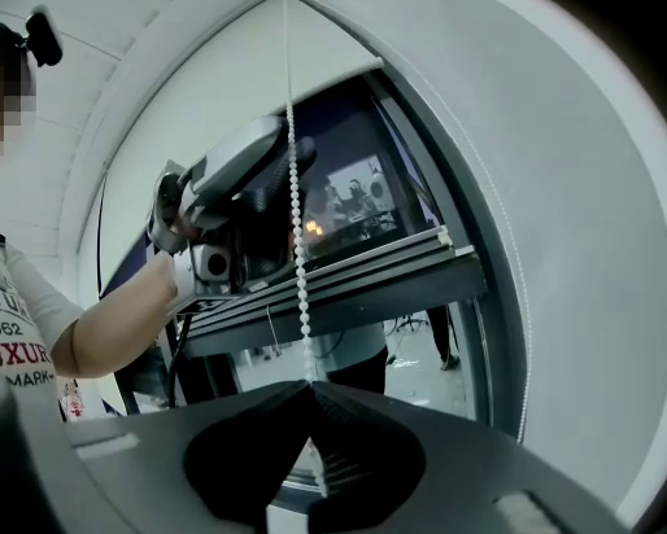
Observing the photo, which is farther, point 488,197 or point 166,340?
point 166,340

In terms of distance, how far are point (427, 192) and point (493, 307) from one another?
233mm

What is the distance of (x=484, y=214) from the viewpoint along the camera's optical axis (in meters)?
0.272

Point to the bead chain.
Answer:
(297,258)

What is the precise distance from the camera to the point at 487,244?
0.269 metres

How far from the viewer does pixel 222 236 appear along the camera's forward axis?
0.166 metres

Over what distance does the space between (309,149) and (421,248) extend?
10.41 inches

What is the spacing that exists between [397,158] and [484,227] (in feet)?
0.685

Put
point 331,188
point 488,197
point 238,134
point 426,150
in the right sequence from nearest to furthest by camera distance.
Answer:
point 238,134
point 488,197
point 426,150
point 331,188

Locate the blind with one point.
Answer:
(245,75)

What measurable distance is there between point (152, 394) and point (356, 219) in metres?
1.933

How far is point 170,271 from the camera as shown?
167mm

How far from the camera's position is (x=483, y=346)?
0.358 m

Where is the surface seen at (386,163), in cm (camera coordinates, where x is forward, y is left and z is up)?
(37.7, -10.8, 20.9)

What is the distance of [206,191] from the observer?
12.0 centimetres

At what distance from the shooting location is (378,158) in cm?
38.3

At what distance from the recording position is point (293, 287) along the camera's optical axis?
1.318 feet

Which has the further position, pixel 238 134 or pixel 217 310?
pixel 217 310

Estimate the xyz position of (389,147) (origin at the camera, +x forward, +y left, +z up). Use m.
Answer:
(0.374, -0.119, 0.248)
